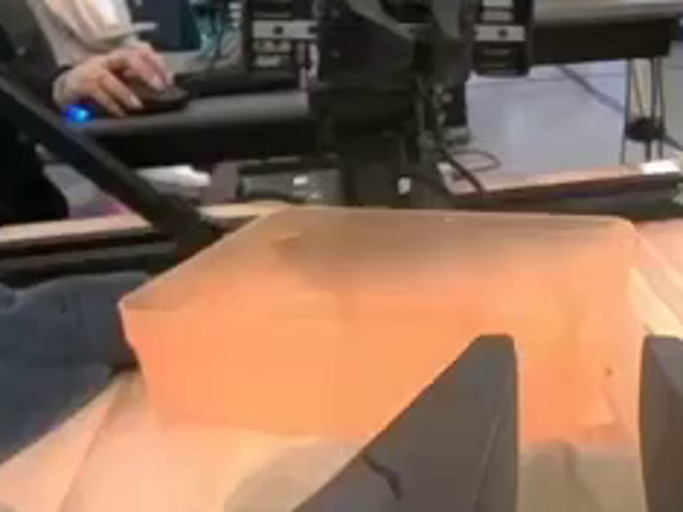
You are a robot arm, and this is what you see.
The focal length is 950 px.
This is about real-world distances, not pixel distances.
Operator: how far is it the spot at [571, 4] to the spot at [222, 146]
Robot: 43.2 cm.
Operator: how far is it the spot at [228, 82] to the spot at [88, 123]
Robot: 16.6 cm.
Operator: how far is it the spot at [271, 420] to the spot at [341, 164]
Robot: 29.8 cm.
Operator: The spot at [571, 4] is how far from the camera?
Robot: 105.7 cm.
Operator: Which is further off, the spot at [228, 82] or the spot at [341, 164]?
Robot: The spot at [228, 82].
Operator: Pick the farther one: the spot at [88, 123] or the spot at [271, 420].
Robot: The spot at [88, 123].
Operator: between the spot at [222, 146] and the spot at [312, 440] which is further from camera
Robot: The spot at [222, 146].
